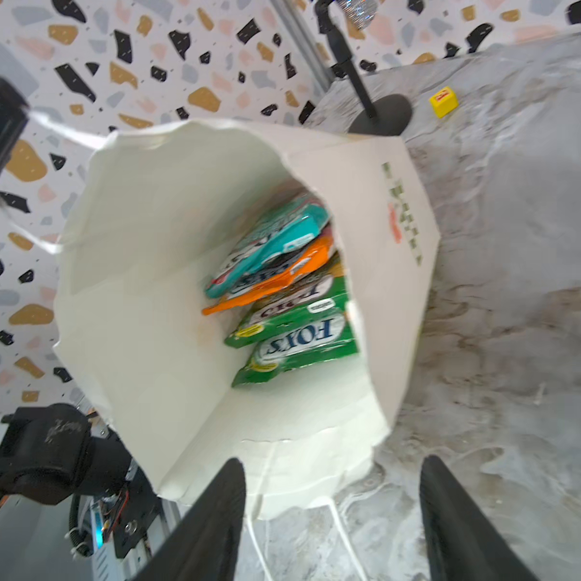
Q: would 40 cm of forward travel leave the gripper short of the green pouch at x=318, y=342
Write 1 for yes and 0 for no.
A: 0
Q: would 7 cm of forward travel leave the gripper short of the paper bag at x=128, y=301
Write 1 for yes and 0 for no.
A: 1
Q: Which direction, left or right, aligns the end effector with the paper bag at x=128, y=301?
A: left
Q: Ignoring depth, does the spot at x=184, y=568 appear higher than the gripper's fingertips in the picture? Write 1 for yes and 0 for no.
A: 0
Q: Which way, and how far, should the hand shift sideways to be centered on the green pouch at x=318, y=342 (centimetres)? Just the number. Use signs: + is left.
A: 1.0
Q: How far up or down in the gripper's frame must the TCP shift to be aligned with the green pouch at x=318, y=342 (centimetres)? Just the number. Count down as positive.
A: 8.5
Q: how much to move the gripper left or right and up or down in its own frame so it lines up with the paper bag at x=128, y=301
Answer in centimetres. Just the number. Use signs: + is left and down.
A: [14.1, 2.3]
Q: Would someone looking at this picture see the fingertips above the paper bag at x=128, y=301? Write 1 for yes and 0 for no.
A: 0
